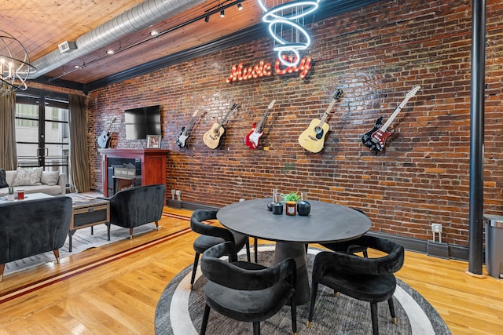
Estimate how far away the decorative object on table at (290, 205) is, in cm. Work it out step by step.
Edges: (291, 192), (291, 215)
Physical size ≈ 18.7 cm
Size in pixels = 215 − 192 = 23 px
Focal length ≈ 260 px
Distance from the camera = focal length × physical size / size in pixels = 260 × 18.7 / 23 = 211.4 cm
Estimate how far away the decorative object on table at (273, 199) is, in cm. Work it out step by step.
Edges: (277, 188), (269, 211)
Physical size ≈ 20.7 cm
Size in pixels = √((277 − 269)² + (211 − 188)²) = 24 px
Distance from the camera = focal length × physical size / size in pixels = 260 × 20.7 / 24 = 224.2 cm
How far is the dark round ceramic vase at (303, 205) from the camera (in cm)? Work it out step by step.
Edges: (304, 192), (303, 216)
Physical size ≈ 19.6 cm
Size in pixels = √((304 − 303)² + (216 − 192)²) = 24 px
Distance from the camera = focal length × physical size / size in pixels = 260 × 19.6 / 24 = 212.3 cm
